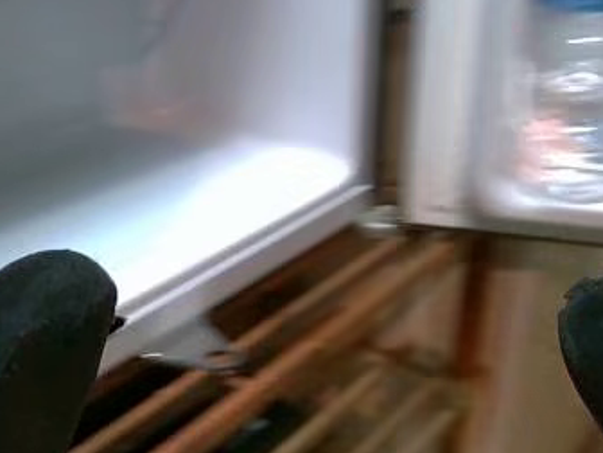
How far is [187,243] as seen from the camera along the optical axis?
0.455 m

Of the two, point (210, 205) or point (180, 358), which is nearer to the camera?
point (180, 358)

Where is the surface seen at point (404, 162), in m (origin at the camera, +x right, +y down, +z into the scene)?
(0.074, -0.046, 0.528)

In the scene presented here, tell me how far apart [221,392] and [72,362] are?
12.46 inches

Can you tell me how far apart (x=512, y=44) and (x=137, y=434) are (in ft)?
1.037

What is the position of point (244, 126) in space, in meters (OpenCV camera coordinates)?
(-0.044, -0.076, 0.555)

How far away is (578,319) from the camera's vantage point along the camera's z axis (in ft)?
0.324

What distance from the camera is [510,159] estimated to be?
0.491m

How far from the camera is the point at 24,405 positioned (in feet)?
0.240

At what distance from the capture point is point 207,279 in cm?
43.2

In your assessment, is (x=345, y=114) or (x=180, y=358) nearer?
(x=180, y=358)

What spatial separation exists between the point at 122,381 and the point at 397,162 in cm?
25.5

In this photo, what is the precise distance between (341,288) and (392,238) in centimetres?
7.1

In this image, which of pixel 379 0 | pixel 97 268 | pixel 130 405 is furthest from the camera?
pixel 379 0

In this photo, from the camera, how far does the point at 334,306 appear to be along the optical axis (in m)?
0.455

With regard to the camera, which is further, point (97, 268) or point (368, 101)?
point (368, 101)

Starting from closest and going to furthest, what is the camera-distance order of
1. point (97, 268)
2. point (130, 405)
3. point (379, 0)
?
point (97, 268) < point (130, 405) < point (379, 0)

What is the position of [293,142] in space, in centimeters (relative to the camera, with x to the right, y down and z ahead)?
(-0.7, -6.2, 53.9)

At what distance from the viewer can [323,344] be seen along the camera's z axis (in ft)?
1.465

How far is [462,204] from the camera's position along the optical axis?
20.44 inches

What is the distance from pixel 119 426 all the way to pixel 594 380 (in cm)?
28.3

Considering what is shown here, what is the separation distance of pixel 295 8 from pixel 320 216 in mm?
143

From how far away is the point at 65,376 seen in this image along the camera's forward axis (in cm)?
8.6
